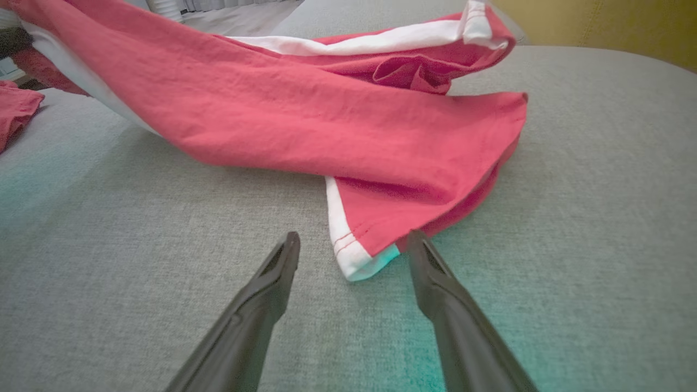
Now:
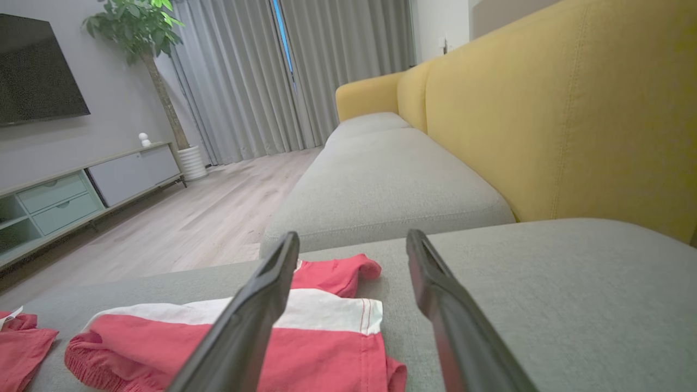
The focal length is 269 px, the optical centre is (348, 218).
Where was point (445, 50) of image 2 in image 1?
out of view
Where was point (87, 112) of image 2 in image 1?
out of view
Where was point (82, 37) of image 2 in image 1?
out of view
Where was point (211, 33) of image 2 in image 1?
out of view
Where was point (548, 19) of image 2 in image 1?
out of view
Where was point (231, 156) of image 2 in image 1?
[211, 1]
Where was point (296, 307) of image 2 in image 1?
[305, 39]
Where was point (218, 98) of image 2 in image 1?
out of view
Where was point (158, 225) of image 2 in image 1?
hidden
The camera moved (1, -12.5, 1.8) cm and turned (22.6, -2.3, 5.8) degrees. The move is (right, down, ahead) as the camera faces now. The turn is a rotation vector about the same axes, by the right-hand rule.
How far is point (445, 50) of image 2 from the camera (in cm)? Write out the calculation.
Same point in image 1: out of view, so can't triangulate
Depth ≈ 190.2 cm
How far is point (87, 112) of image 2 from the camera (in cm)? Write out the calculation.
Same point in image 1: out of view, so can't triangulate
Depth ≈ 213.4 cm
